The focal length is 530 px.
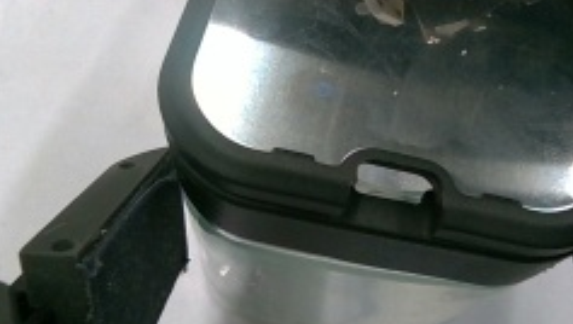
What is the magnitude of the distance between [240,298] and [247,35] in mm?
71

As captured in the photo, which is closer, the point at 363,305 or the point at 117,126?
the point at 363,305

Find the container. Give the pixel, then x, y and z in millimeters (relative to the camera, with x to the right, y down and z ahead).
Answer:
[385, 100], at (15, -9, 80)

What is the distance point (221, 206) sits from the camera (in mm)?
80

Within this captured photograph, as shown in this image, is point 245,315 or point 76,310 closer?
point 76,310

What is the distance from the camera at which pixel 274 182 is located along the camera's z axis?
0.07 m

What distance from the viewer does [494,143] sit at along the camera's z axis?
0.08 m

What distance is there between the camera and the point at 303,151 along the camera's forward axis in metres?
0.07

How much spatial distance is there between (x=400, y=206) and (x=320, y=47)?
2.9 cm

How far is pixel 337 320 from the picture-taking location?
0.13m

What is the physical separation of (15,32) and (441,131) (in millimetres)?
167

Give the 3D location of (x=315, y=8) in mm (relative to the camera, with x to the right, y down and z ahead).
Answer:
(5, -26, 88)

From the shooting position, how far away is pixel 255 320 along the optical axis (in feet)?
0.48

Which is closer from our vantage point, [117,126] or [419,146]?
[419,146]

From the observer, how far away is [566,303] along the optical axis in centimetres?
15.7

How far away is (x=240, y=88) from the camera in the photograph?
80 millimetres

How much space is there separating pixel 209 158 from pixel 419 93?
0.03m

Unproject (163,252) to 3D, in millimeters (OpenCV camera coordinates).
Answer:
(-21, 16, 91)
